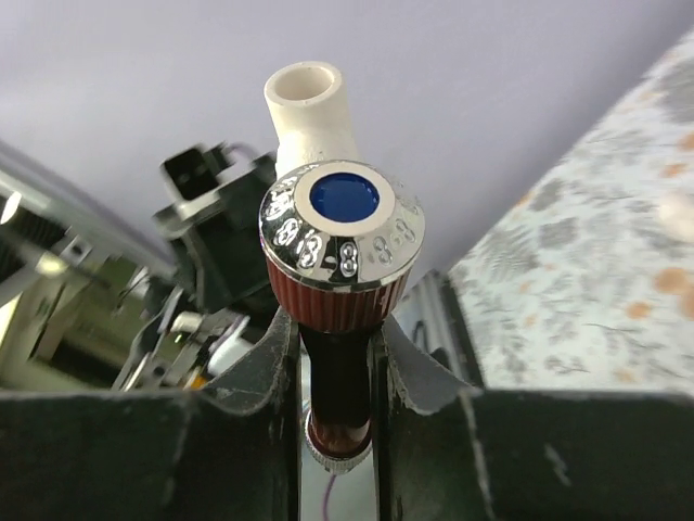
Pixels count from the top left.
Not the length, the width: how wide is the ribbed knob @ (341, 225) (inches)? Leave out the unit. 1.4
